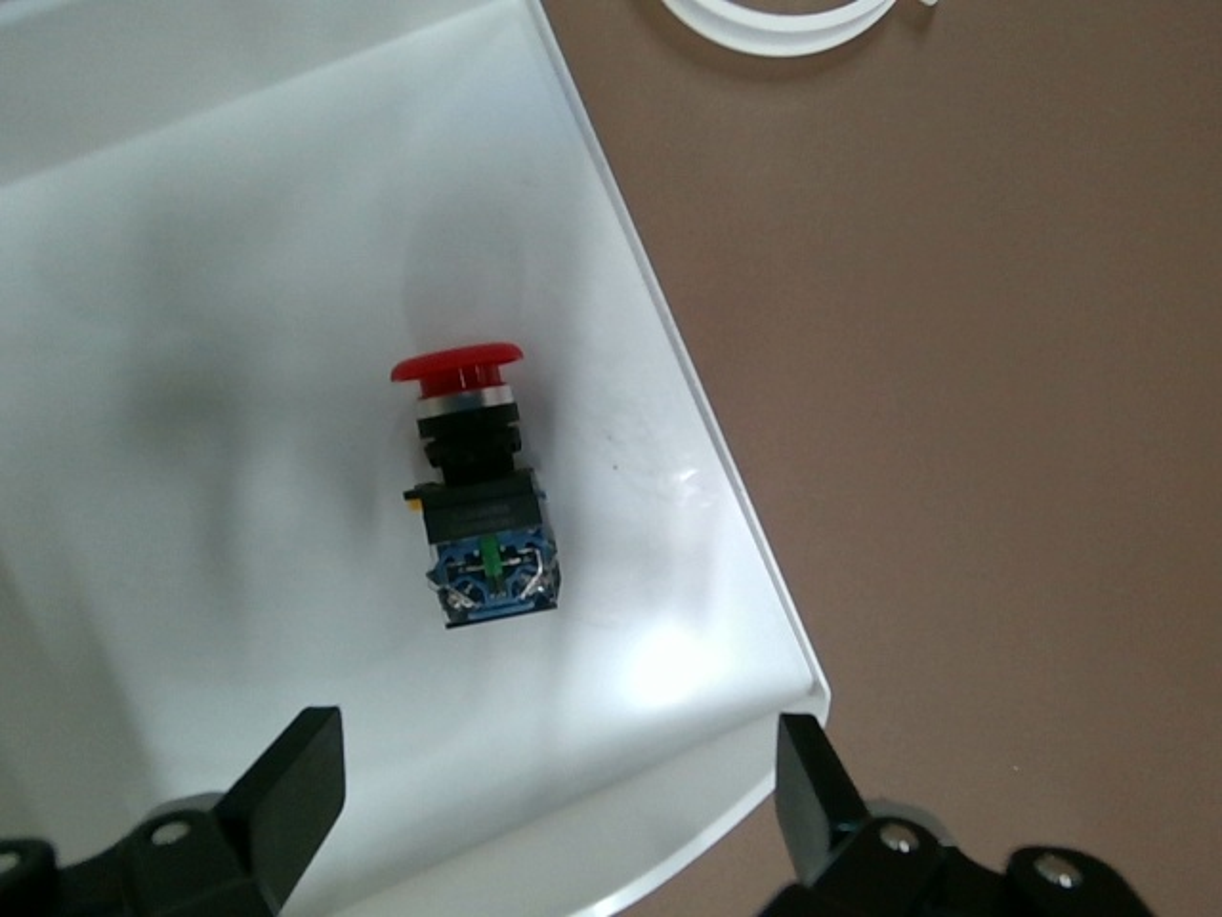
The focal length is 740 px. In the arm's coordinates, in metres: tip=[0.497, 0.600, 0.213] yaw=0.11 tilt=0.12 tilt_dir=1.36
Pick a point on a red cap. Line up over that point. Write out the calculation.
Red cap: at (464, 367)
Where the gripper would land: (571, 649)
Offset right in the picture ≈ -0.027 m
Offset up in the picture ≈ 0.085 m
Picture right, in the arm's axes = (cos(yaw), sin(yaw)) = (cos(0.11), sin(0.11)) = (0.994, 0.110)
Picture up, in the arm's axes = (-sin(yaw), cos(yaw)) = (-0.110, 0.994)
Move = offset right · picture right + offset up · picture up = -0.027 · (0.994, 0.110) + 0.085 · (-0.110, 0.994) = (-0.036, 0.082) m
New position = tip + move = (0.497, 0.600) + (-0.036, 0.082) = (0.461, 0.682) m
Distance to move = √((-0.036)² + 0.082²) = 0.090 m
Lined up already (within 0.02 m)? 0.090 ≥ 0.02, so no
